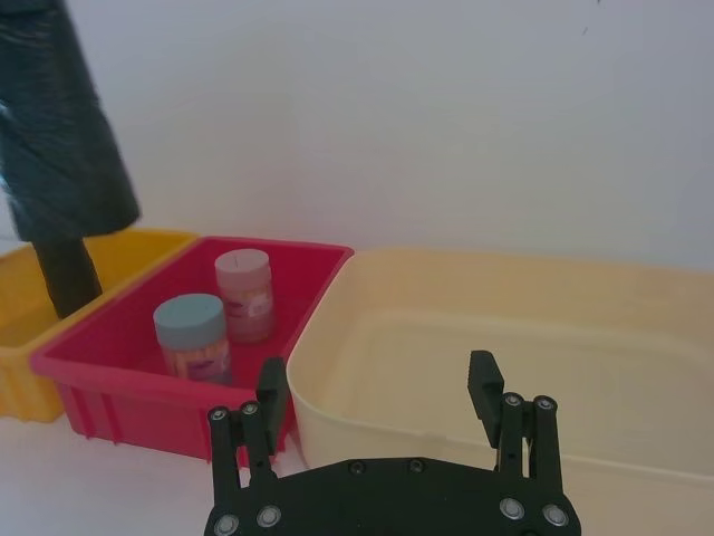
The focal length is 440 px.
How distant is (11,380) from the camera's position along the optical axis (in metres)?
0.313

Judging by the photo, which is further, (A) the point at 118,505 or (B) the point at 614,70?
(B) the point at 614,70

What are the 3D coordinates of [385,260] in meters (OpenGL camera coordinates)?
(0.027, 0.008, -0.457)

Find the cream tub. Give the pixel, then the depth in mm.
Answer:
(626, 367), 391 mm

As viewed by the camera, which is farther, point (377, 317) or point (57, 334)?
point (377, 317)

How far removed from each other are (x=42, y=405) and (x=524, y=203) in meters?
0.476

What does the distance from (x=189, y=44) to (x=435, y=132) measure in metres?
0.298

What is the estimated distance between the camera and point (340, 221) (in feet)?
1.801

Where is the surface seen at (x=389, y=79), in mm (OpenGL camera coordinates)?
(32, 198, -459)

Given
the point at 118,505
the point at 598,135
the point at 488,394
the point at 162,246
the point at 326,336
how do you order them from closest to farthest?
the point at 488,394 → the point at 118,505 → the point at 326,336 → the point at 598,135 → the point at 162,246

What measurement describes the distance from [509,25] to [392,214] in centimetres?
22.6

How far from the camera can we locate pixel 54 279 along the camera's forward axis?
1.346 ft

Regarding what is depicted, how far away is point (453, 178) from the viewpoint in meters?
0.486

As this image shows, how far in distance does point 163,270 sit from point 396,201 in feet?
0.869

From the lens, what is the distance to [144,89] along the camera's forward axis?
0.534 metres

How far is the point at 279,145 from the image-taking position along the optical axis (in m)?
0.528

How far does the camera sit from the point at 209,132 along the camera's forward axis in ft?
1.772

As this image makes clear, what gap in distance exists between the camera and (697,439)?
0.322 metres
